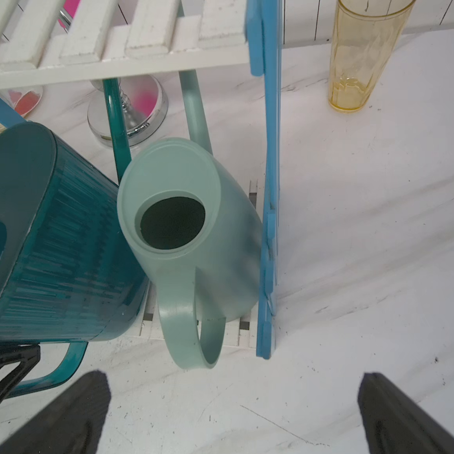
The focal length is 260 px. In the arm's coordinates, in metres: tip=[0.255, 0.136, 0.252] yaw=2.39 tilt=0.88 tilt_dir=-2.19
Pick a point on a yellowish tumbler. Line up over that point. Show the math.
Yellowish tumbler: pixel (368, 22)
Spot straight below the gripper: (269, 366)
Error right in the image ≈ 0.128 m
Error up in the image ≈ 0.324 m
Image right, in the arm's axes = (cos(yaw), sin(yaw)) = (cos(2.39), sin(2.39)) = (-0.731, 0.683)
Image up, in the arm's axes = (-sin(yaw), cos(yaw)) = (-0.683, -0.731)
Move = error right × image right + error up × image up = 0.128 × (-0.731, 0.683) + 0.324 × (-0.683, -0.731) = (-0.315, -0.149) m
Target = tip + move = (0.255, 0.136) + (-0.315, -0.149) = (-0.060, -0.013) m
Length of the move = √((-0.315)² + (-0.149)²) = 0.348 m
Lined up before the move (within 0.02 m)? 0.348 ≥ 0.02, so no
